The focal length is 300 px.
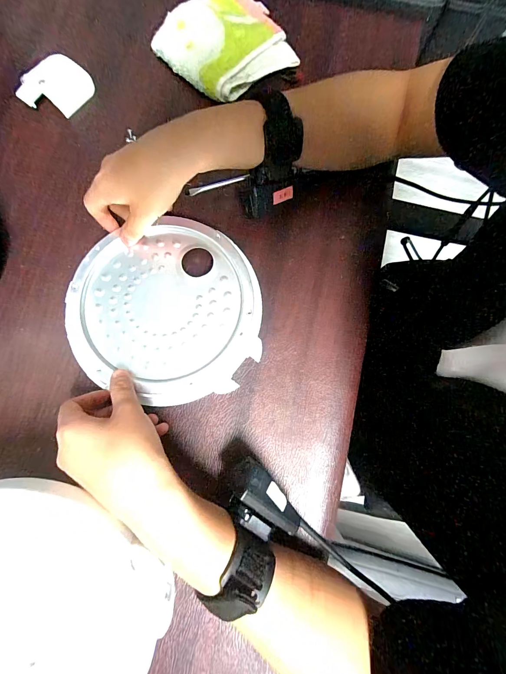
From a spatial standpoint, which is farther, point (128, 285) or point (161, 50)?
point (161, 50)

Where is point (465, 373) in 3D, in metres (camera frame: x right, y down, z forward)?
(0.145, 0.025, 0.202)

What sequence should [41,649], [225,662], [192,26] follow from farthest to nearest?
1. [192,26]
2. [225,662]
3. [41,649]

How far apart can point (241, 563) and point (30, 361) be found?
28.3 centimetres

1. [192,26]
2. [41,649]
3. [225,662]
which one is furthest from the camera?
[192,26]

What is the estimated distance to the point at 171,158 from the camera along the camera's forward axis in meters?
0.248

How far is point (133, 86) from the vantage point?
37.9 centimetres

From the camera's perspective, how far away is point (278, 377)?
30.9 cm

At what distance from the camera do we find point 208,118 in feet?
0.807

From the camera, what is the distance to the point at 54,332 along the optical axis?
0.318m

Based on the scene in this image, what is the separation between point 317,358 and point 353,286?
0.096m

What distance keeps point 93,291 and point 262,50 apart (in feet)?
1.158

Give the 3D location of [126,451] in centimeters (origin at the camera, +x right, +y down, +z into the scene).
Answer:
(-9.1, 8.2, 21.2)

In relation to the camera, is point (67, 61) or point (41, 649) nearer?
point (41, 649)

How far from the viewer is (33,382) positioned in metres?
0.311

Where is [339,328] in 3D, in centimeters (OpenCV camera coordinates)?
(9.3, -0.9, 32.0)

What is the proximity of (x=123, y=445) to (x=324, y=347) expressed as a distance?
0.208 metres

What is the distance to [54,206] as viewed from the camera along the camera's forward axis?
1.105 ft

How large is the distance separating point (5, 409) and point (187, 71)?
0.441 meters

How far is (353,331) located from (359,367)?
3.9 cm

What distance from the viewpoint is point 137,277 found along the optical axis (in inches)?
12.48

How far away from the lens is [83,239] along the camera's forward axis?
332mm
